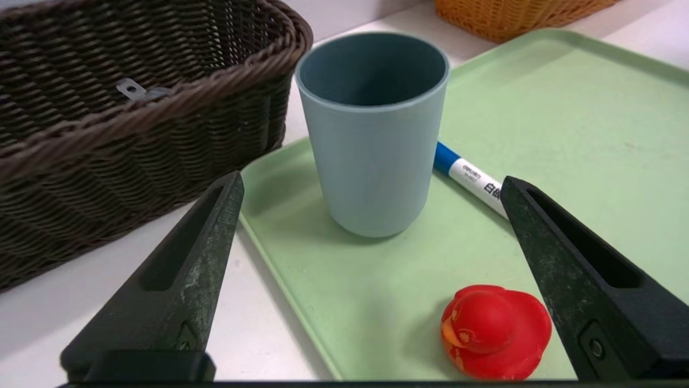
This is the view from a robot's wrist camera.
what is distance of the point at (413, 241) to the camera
22.5cm.
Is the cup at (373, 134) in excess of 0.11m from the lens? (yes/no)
Yes.
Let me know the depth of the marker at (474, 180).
23.4cm.
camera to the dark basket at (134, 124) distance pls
16.9cm.
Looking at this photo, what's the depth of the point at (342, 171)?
17.9cm.
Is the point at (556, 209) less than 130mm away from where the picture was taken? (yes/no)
Yes.
